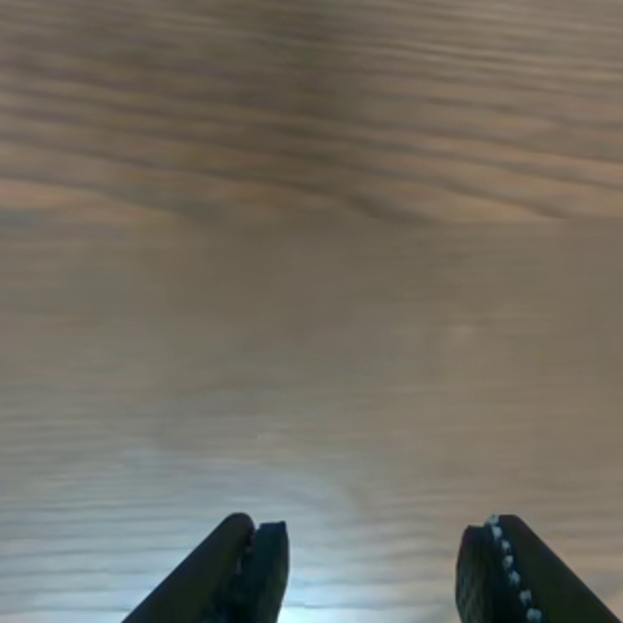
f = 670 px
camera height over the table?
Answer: approximately 29.9 centimetres
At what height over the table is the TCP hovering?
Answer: approximately 20.3 centimetres
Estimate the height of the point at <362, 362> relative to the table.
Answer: approximately 0.0 centimetres
